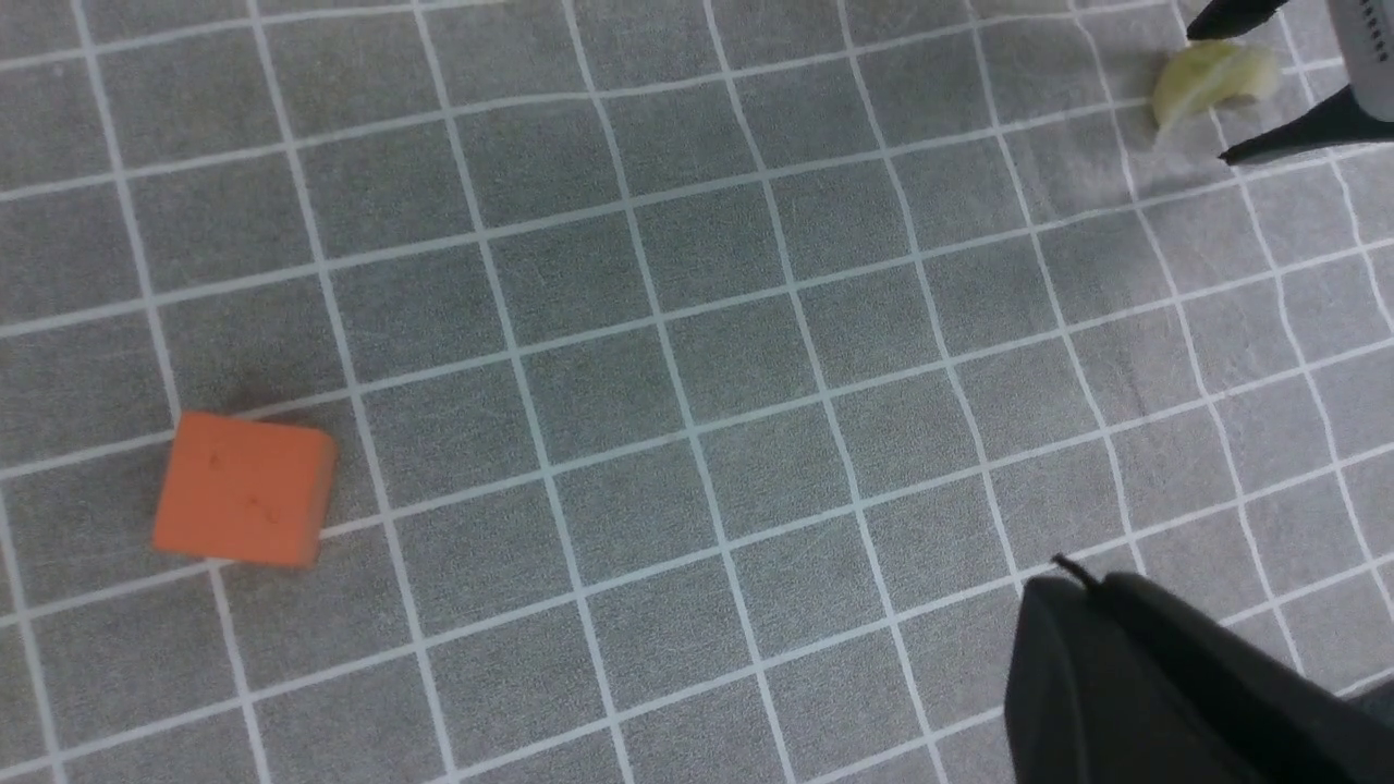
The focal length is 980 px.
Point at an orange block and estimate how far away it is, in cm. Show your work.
Pixel: (245, 504)
Edge pixels: (236, 561), (256, 421)
Apparent size = sqrt((256 - 236)**2 + (561 - 421)**2) = 141 px
Physical size ~ 3.6 cm
Depth = focal length * physical size / apparent size = 980 * 3.6 / 141 = 25.0 cm
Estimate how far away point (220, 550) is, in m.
0.25
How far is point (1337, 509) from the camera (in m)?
0.39
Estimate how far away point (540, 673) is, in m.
0.30
